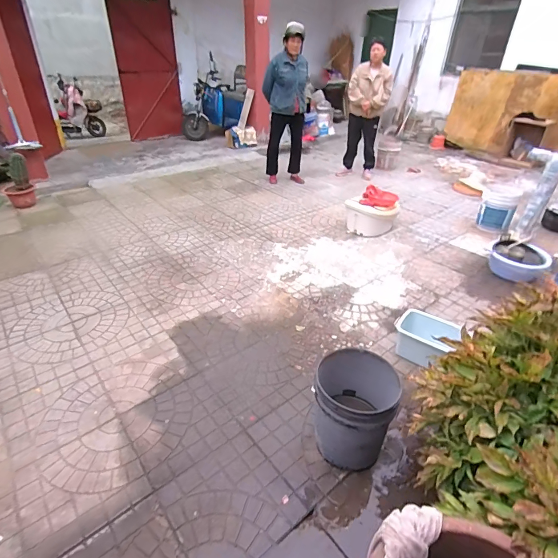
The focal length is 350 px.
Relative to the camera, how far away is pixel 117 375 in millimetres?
1701

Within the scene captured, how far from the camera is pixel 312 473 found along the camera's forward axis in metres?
1.33

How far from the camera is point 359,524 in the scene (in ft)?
3.96

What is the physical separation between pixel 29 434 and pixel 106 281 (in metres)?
1.09

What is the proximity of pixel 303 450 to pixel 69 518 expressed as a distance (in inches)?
33.09

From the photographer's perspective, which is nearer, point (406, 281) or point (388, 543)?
point (388, 543)

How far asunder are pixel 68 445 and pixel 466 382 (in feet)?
4.90

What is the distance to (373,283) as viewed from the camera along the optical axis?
7.800 ft

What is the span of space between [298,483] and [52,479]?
0.91 m

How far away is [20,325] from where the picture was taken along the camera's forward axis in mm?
1983

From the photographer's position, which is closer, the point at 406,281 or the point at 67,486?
the point at 67,486

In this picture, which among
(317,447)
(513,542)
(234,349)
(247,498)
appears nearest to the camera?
(513,542)

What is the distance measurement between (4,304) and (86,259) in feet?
1.98

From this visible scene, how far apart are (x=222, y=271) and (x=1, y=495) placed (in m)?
1.59

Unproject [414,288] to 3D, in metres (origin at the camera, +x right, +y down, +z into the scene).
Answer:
(0.881, 0.061, 2.314)

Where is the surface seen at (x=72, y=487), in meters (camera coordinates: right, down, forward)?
(-0.753, 0.760, 1.285)

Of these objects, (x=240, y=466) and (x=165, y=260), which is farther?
(x=165, y=260)

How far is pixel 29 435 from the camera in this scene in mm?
1445

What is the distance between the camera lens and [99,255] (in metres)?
2.61

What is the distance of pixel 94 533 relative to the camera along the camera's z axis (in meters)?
1.17

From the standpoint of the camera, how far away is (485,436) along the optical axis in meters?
1.02

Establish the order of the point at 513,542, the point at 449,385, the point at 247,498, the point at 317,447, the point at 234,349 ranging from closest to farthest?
the point at 513,542 < the point at 449,385 < the point at 247,498 < the point at 317,447 < the point at 234,349

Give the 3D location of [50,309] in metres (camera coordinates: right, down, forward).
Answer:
(-1.371, 0.183, 2.089)
